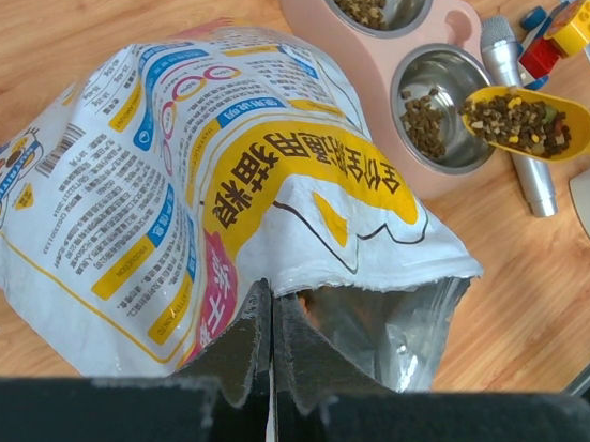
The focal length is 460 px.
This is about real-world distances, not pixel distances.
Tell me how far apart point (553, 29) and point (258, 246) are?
0.519 m

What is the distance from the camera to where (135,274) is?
0.721 feet

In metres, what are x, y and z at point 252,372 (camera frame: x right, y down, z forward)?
(-0.008, 0.027, 0.080)

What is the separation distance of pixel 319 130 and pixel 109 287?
0.416ft

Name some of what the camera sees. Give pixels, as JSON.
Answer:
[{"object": "bag", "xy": [168, 179]}]

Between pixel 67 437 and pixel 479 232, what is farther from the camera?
pixel 479 232

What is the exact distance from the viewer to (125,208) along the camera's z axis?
22.8cm

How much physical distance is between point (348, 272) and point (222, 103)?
96mm

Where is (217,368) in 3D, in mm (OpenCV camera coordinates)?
(-14, 26, 80)

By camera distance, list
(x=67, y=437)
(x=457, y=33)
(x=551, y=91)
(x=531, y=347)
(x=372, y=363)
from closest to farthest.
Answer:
(x=67, y=437)
(x=372, y=363)
(x=457, y=33)
(x=531, y=347)
(x=551, y=91)

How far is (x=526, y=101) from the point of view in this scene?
460mm

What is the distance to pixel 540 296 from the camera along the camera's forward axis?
1.822 feet

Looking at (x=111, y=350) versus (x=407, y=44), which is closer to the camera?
(x=111, y=350)

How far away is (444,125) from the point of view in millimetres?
509

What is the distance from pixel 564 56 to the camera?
20.73 inches

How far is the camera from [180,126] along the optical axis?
0.208 meters

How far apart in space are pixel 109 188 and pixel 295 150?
4.34 inches

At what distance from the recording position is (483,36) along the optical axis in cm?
51.9
